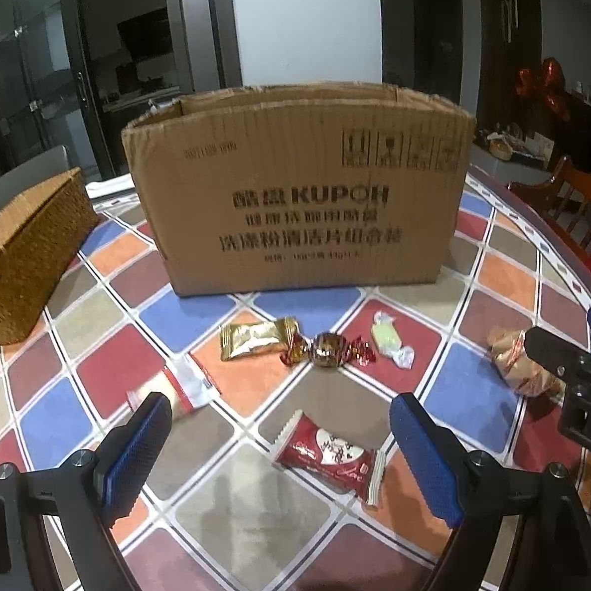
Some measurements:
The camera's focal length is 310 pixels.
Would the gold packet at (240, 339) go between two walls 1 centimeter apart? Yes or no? No.
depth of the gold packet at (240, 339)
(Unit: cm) 21.7 centimeters.
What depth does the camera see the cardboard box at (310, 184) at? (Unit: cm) 18.1 centimeters.
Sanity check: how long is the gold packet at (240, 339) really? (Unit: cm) 5.4 centimeters.
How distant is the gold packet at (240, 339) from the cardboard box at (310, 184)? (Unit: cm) 11.6 centimeters.
